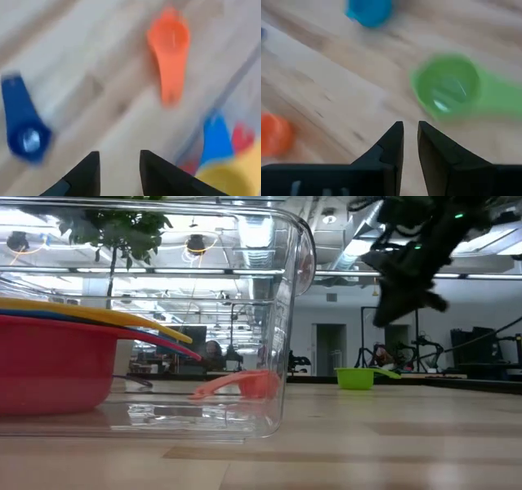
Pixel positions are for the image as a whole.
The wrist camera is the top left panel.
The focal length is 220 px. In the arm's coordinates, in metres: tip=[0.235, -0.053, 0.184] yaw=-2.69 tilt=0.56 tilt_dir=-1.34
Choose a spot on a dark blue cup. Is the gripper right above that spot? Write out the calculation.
Dark blue cup: pixel (24, 126)
Where the gripper would land: (88, 164)
Offset right in the image: about -0.085 m
Offset up in the image: about 0.049 m
Image right, in the arm's axes = (cos(yaw), sin(yaw)) = (cos(-2.69), sin(-2.69)) = (-0.900, -0.436)
Image up, in the arm's axes = (-sin(yaw), cos(yaw)) = (0.436, -0.900)
Move = offset right * image right + offset up * image up = -0.085 * (-0.900, -0.436) + 0.049 * (0.436, -0.900) = (0.098, -0.007) m
New position = tip + move = (0.235, -0.053) + (0.098, -0.007) = (0.333, -0.060) m
Distance to move = sqrt(0.098^2 + (-0.007)^2) = 0.098 m
Lined up (within 0.02 m)? 0.098 >= 0.02, so no
